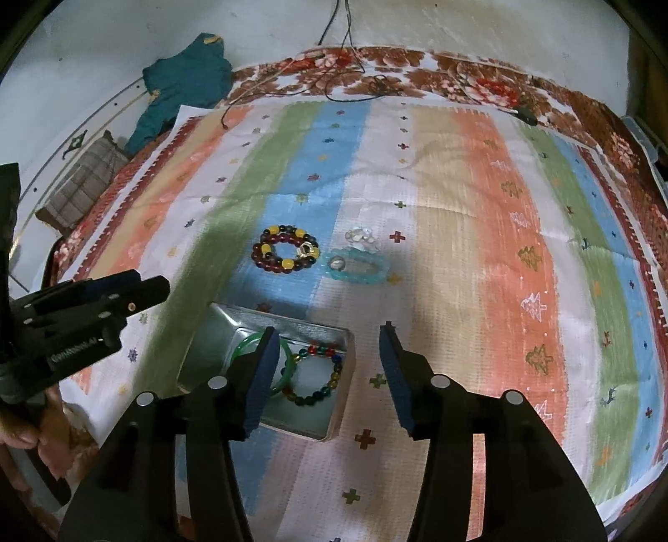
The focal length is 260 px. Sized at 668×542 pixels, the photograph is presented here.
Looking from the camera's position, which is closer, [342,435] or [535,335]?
[342,435]

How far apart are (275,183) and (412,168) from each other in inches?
8.94

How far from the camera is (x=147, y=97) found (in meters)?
0.713

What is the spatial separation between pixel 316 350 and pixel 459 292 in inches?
6.72

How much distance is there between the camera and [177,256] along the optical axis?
0.349 metres

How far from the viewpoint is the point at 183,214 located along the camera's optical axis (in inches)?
15.79

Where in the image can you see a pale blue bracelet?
[359, 267]

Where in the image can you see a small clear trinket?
(359, 238)

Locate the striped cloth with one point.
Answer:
(459, 209)

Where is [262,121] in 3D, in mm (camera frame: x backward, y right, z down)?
(-543, -175, -375)

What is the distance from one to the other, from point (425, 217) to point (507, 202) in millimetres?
150

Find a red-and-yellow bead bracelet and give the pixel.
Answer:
(286, 250)

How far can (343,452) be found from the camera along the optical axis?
0.192 m

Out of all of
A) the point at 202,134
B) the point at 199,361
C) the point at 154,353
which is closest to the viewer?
the point at 199,361

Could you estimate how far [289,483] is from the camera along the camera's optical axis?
0.175 metres

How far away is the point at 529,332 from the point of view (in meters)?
0.228

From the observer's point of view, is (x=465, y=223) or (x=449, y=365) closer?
(x=449, y=365)

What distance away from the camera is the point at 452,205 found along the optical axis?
0.328 metres

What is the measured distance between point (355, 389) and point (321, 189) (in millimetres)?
284

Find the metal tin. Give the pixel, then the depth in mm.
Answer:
(334, 417), 167 mm

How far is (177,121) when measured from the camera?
64.1 centimetres

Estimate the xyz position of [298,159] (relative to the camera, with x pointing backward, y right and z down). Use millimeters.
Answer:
(-434, -64, -207)

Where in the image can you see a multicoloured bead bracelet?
(322, 371)
